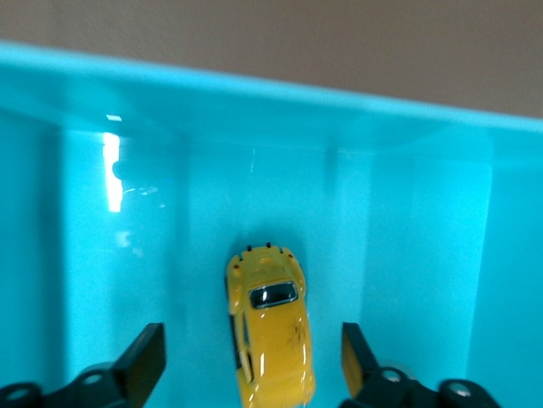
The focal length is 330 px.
Prompt: Depth check: which is nearer the camera, the spot at (275, 219) or the yellow beetle car at (269, 334)?
Response: Going with the yellow beetle car at (269, 334).

Prompt: How far away does the spot at (91, 342) sit from the point where this was shot?
Response: I'd say 18.4 cm.

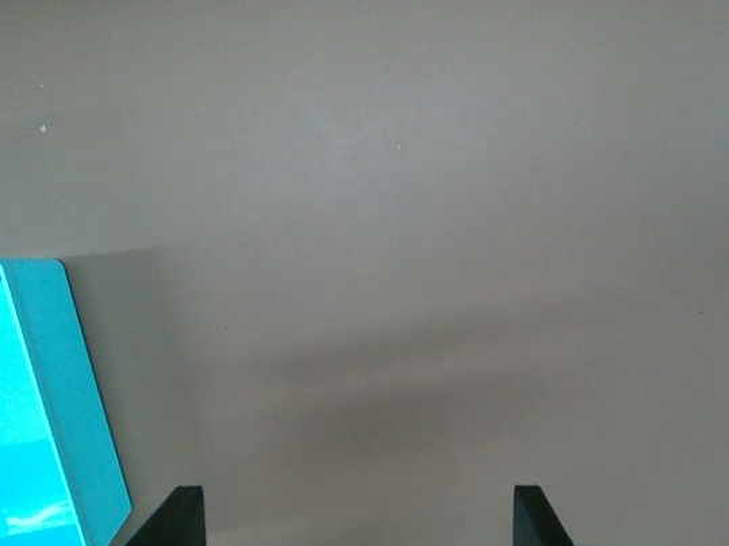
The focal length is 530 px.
Prompt: How far away does the spot at (440, 15) sit from the point where this was shot?
Response: I'd say 53.2 cm.

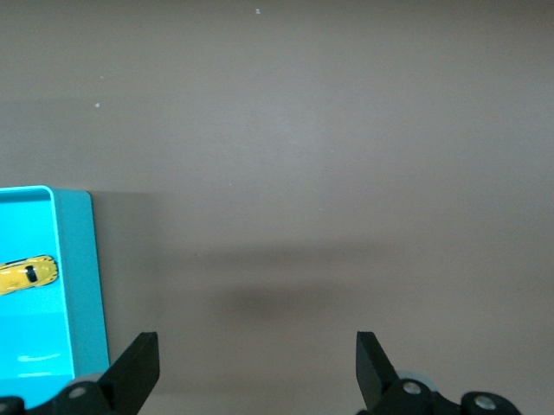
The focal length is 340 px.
Prompt: How far away does the yellow beetle car at (28, 275) sit from the point where this was shot?
Response: I'd say 49.2 cm.

